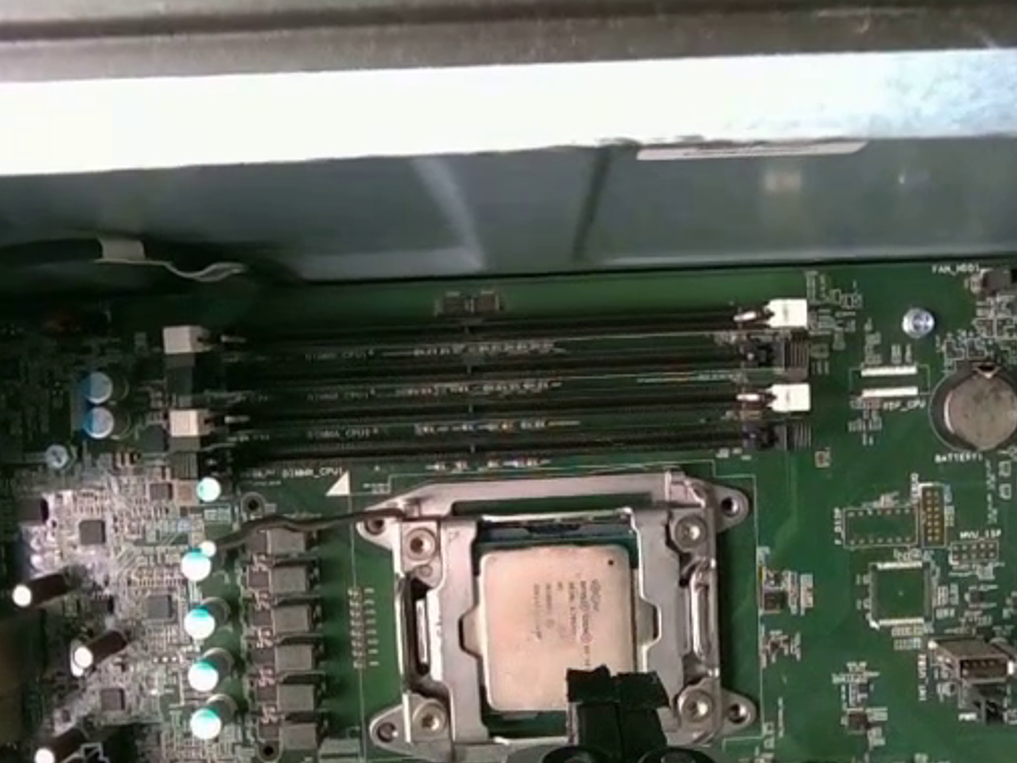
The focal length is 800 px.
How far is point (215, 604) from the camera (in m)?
0.208
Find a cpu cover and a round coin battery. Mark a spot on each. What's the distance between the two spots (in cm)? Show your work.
Cpu cover: pixel (423, 600), depth ≈ 20.7 cm
Round coin battery: pixel (973, 407), depth ≈ 20.7 cm
Gap across the image ≈ 15.2 cm
Depth gap = 20.7 - 20.7 = 0.0 cm
Total distance = √(gap across the image² + depth gap²) = √(15.2² + 0.0²) = 15.2 cm
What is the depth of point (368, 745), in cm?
21.3
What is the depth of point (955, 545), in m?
0.215
